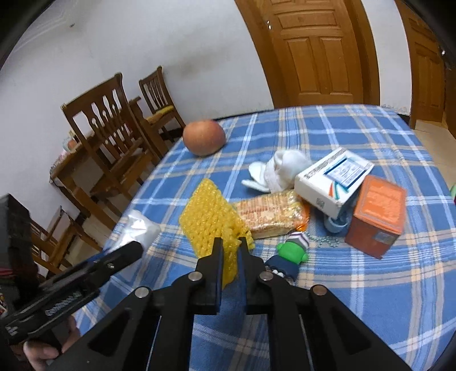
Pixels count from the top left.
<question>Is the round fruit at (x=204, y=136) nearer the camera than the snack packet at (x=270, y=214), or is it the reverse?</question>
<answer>snack packet</answer>
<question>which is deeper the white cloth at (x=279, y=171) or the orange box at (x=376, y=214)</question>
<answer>white cloth</answer>
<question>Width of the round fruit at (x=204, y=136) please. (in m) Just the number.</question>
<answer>0.077</answer>
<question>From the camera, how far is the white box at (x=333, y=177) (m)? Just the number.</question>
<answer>0.132</answer>
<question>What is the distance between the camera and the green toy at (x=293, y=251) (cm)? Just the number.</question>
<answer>12.8</answer>
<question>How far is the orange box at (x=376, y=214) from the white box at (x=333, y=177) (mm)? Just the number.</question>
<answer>51</answer>
